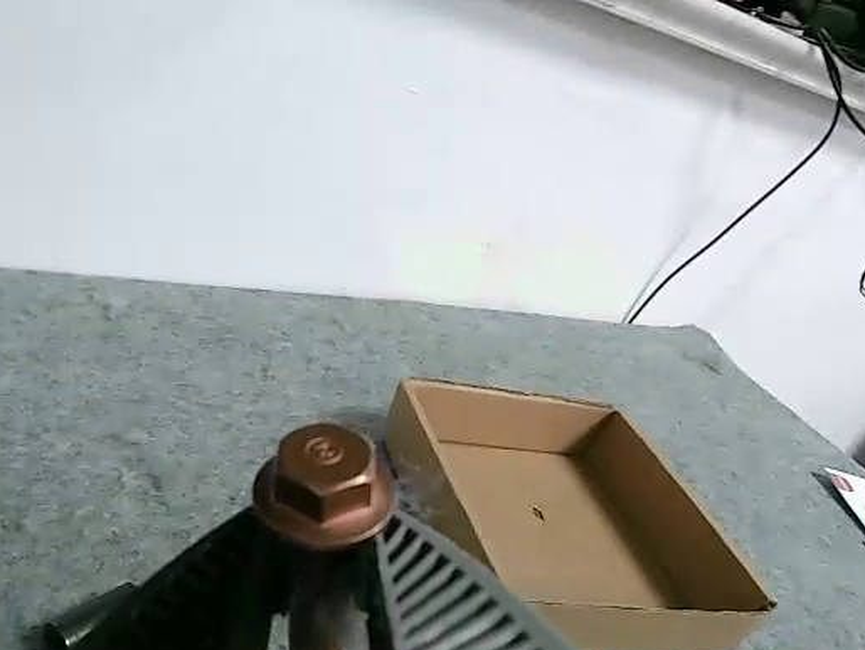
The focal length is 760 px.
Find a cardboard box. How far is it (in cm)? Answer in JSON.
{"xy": [546, 487], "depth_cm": 44.2}
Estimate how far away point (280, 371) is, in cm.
45.8
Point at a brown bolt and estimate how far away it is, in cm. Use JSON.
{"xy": [325, 492], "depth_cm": 10.6}
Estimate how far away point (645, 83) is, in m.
0.567
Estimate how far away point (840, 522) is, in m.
0.526
